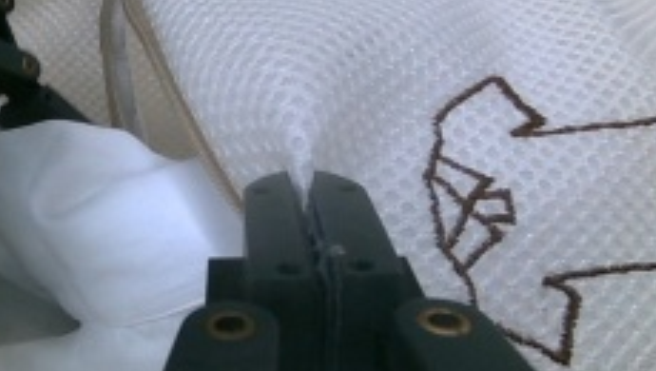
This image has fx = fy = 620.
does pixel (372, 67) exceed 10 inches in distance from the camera No
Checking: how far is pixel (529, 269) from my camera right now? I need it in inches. Roughly 7.2 inches
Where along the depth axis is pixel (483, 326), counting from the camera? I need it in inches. Roughly 2.9 inches
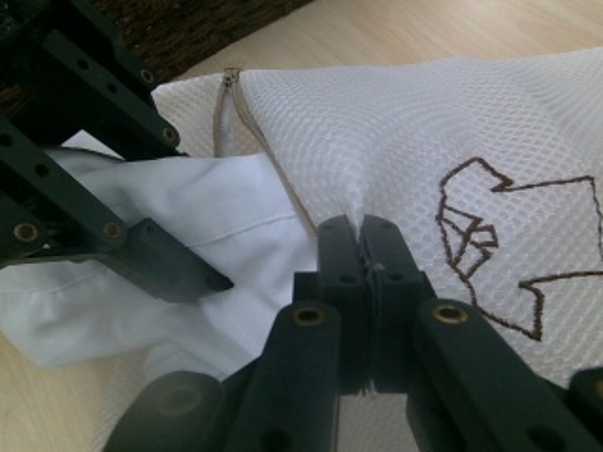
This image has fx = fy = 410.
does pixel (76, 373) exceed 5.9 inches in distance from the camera Yes
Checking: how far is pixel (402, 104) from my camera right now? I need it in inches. Roughly 7.9 inches
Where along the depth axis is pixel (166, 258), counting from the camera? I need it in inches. Roughly 5.0 inches
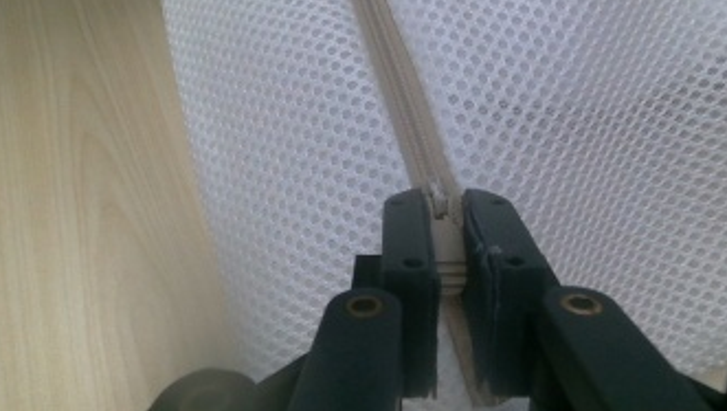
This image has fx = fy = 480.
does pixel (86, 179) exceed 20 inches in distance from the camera No
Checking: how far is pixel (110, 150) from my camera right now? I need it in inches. Roughly 9.0 inches
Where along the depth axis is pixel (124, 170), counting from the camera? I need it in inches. Roughly 8.7 inches
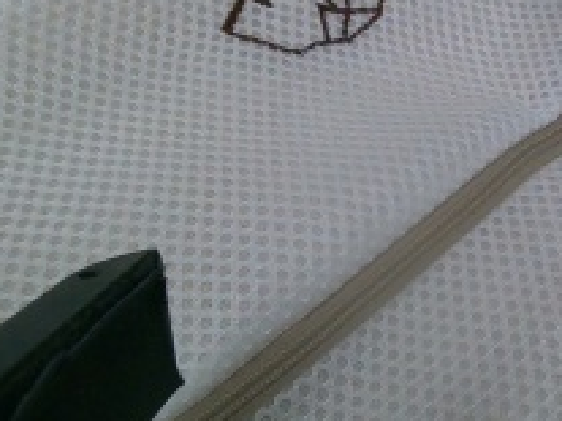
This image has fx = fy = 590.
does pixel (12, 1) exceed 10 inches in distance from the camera No
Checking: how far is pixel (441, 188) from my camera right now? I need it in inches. Roughly 6.0 inches
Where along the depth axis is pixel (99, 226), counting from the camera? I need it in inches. Roughly 5.9 inches
